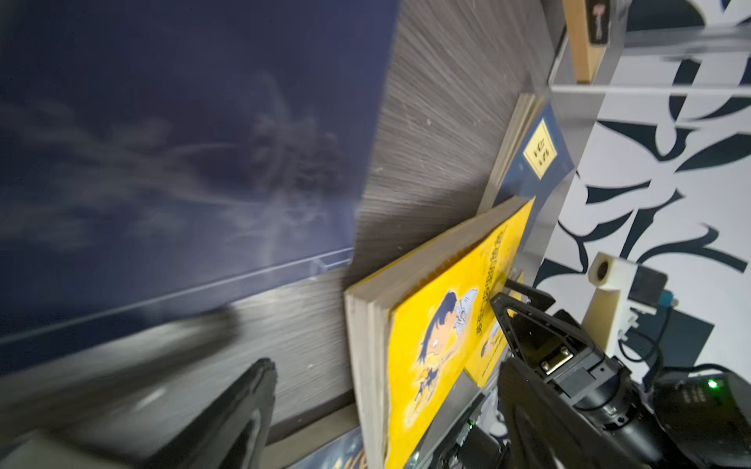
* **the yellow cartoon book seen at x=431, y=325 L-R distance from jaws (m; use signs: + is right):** +0.029
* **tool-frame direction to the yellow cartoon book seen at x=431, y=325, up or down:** down
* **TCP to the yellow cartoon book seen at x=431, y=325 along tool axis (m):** 0.054
